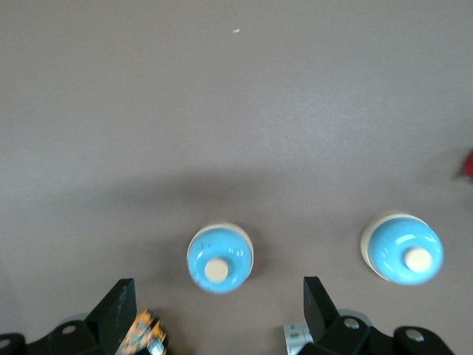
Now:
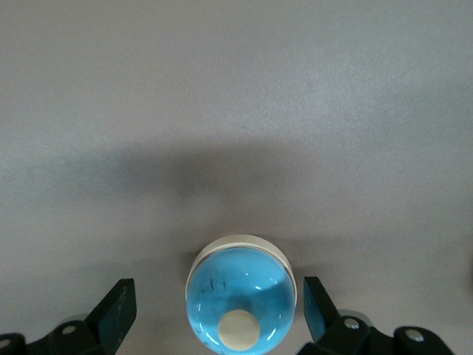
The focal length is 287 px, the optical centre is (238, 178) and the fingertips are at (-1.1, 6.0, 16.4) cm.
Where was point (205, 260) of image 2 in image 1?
[199, 235]
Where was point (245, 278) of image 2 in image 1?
[221, 243]
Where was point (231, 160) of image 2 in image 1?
[221, 179]
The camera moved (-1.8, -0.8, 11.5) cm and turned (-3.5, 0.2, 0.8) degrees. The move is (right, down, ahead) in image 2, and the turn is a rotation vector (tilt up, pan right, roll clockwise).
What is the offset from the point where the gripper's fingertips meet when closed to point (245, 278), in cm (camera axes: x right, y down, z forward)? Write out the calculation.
In image 1: (221, 243)
Lens distortion: small
Corrected for the turn = (221, 243) rotated by (3.5, -0.2, -0.8) degrees = (221, 225)
Disparity in y = 225 − 278 = -53 px
Pixels from centre = 225 − 178 = 47 px
Depth = (focal length × move down − pixels from centre × move ahead) ÷ disparity = (287 × (-0.8) − 47 × 11.5) ÷ (-53) = (-229.6 − 540.5) ÷ (-53) = -770.1 ÷ (-53) = 14.5 cm
Right of the camera = (x − centre x) × depth ÷ focal length = (245 − 238) × 14.5 ÷ 287 = 0.4 cm
Down from the camera = (y − centre y) × depth ÷ focal length = (278 − 178) × 14.5 ÷ 287 = 5.1 cm
Offset = (right, down, depth) − fingertips = (0.4, 5.1, 14.5) − (-1.1, 6.0, 16.4) = (1.5, -0.9, -1.9) cm
Is that point where the fingertips would close? maybe
